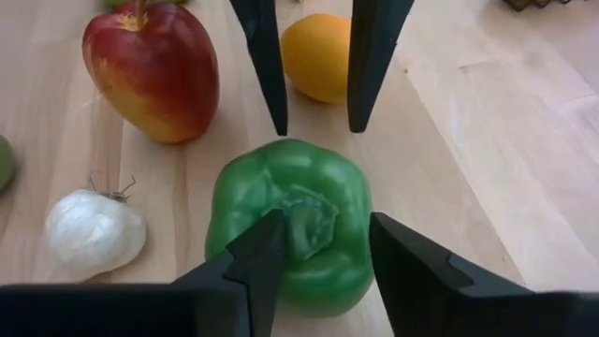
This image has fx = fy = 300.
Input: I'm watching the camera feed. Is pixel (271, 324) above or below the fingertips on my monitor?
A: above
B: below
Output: B: below
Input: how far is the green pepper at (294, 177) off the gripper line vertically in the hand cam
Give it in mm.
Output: up: 10 millimetres
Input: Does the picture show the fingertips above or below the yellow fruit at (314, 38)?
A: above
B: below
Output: B: below
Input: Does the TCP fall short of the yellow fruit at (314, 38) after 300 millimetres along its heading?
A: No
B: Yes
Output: A: No
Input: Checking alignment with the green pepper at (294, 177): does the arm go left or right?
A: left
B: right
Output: A: left
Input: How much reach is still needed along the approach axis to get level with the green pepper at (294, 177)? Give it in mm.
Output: 17 millimetres
